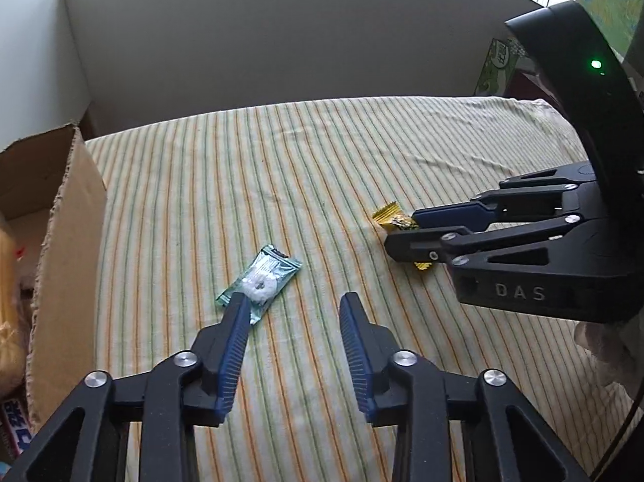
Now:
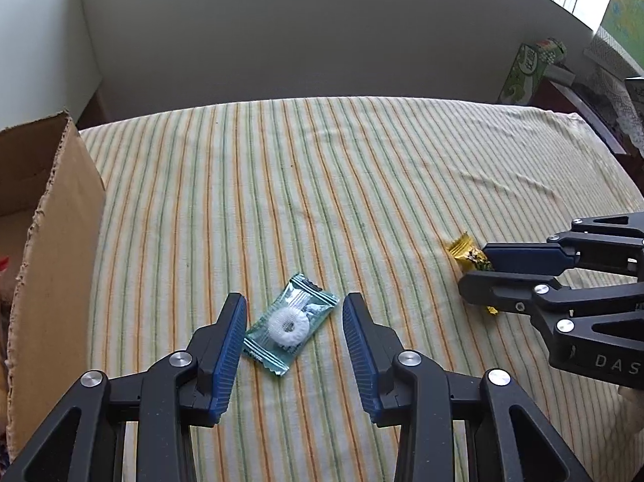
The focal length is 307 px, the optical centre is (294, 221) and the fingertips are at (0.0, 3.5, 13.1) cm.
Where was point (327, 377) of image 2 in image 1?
[294, 326]
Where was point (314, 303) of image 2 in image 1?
[281, 266]
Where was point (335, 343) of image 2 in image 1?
[300, 299]
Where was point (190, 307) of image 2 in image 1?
[180, 276]
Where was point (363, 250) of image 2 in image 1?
[323, 224]
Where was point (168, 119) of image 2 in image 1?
[157, 129]
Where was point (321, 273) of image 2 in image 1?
[287, 243]
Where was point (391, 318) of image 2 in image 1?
[349, 278]
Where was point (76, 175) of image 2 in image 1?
[84, 174]
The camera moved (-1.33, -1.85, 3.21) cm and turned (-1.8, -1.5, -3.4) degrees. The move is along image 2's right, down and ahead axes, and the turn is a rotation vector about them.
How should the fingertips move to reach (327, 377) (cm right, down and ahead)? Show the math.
In image 1: (294, 326)
Lens distortion: too large to triangulate
Depth ≈ 11.8 cm
Right of the camera ≈ 1.4 cm
Down from the camera ≈ 6.6 cm
Offset = (right, down, depth) - fingertips = (1.4, 6.6, 11.8) - (0.0, 3.5, 13.1) = (1.4, 3.1, -1.3) cm
Between the fingers? no
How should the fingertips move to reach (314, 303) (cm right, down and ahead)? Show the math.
In image 1: (281, 266)
Lens distortion: small
Without the rotation = (281, 266) rotated by (1.8, 1.5, 3.4) degrees = (287, 256)
Parallax in y = 256 - 303 = -47 px
Pixels from centre = 256 - 221 = 35 px
Depth = (focal length * move down - pixels from centre * move ahead) / parallax = (307 * (-1.85) - 35 * 3.21) / (-47) = (-567.95 - 112.35) / (-47) = -680.3 / (-47) = 14.5 cm
Right of the camera = (x - centre x) * depth / focal length = (314 - 294) * 14.5 / 307 = 0.9 cm
Down from the camera = (y - centre y) * depth / focal length = (303 - 221) * 14.5 / 307 = 3.9 cm
Offset = (right, down, depth) - fingertips = (0.9, 3.9, 14.5) - (0.0, 3.5, 13.1) = (0.9, 0.4, 1.4) cm
Between the fingers? maybe
